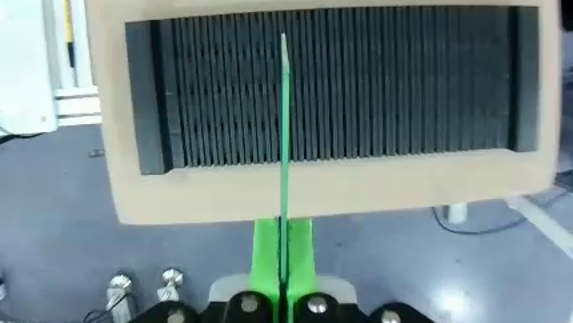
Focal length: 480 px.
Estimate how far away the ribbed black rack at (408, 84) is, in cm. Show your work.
Real size ≈ 17.7 cm
Edge pixels: (330, 8), (340, 159)
Apparent size = √((340 − 330)² + (159 − 8)²) = 151 px
Depth = focal length × real size ÷ apparent size = 480 × 17.7 ÷ 151 = 56.3 cm
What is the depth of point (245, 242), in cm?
158.4
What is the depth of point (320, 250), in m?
1.594
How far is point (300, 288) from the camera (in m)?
0.114
